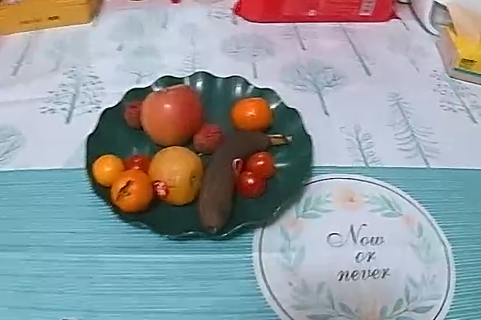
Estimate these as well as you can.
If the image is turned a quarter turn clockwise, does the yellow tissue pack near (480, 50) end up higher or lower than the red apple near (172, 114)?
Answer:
lower
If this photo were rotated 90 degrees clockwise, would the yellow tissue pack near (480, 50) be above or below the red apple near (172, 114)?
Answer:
below
